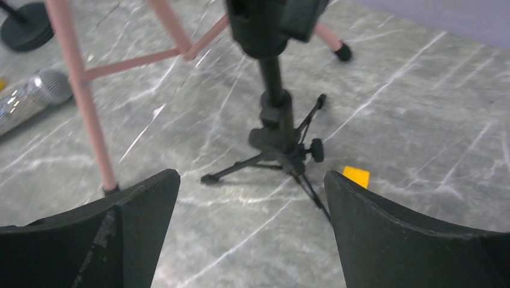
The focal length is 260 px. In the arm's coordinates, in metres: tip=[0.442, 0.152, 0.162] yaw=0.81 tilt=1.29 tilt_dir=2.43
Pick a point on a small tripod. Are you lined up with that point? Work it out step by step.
Small tripod: at (255, 15)
Where the gripper would land if lowered straight down: (278, 214)
Gap right in the picture ≈ 0.018 m (measured parallel to the ground, though from here the point appears left of the landing spot)
Gap up in the picture ≈ 0.032 m
Picture right, in the arm's axes = (cos(yaw), sin(yaw)) = (cos(0.81), sin(0.81)) = (0.689, 0.724)
Picture up, in the arm's axes = (-sin(yaw), cos(yaw)) = (-0.724, 0.689)
Move = gap right × picture right + gap up × picture up = 0.018 × (0.689, 0.724) + 0.032 × (-0.724, 0.689) = (-0.011, 0.035) m
Target = tip + move = (0.442, 0.152) + (-0.011, 0.035) = (0.431, 0.187) m
Length of the move = √((-0.011)² + 0.035²) = 0.037 m
Lined up (within 0.02 m)? 0.037 ≥ 0.02, so no
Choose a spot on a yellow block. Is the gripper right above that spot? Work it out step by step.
Yellow block: at (360, 174)
Where the gripper would land if lowered straight down: (278, 214)
Gap right in the picture ≈ 0.087 m
Gap up in the picture ≈ 0.035 m
Picture right, in the arm's axes = (cos(yaw), sin(yaw)) = (cos(0.81), sin(0.81)) = (0.689, 0.724)
Picture up, in the arm's axes = (-sin(yaw), cos(yaw)) = (-0.724, 0.689)
Move = gap right × picture right + gap up × picture up = 0.087 × (0.689, 0.724) + 0.035 × (-0.724, 0.689) = (0.035, 0.087) m
Target = tip + move = (0.442, 0.152) + (0.035, 0.087) = (0.477, 0.239) m
Length of the move = √(0.035² + 0.087²) = 0.094 m
Lined up (within 0.02 m)? 0.094 ≥ 0.02, so no
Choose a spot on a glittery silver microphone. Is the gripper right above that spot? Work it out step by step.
Glittery silver microphone: at (45, 92)
Where the gripper would land if lowered straight down: (278, 214)
Gap right in the picture ≈ -0.316 m
Gap up in the picture ≈ 0.164 m
Picture right, in the arm's axes = (cos(yaw), sin(yaw)) = (cos(0.81), sin(0.81)) = (0.689, 0.724)
Picture up, in the arm's axes = (-sin(yaw), cos(yaw)) = (-0.724, 0.689)
Move = gap right × picture right + gap up × picture up = -0.316 × (0.689, 0.724) + 0.164 × (-0.724, 0.689) = (-0.336, -0.116) m
Target = tip + move = (0.442, 0.152) + (-0.336, -0.116) = (0.106, 0.036) m
Length of the move = √((-0.336)² + (-0.116)²) = 0.355 m
Lined up (within 0.02 m)? 0.355 ≥ 0.02, so no
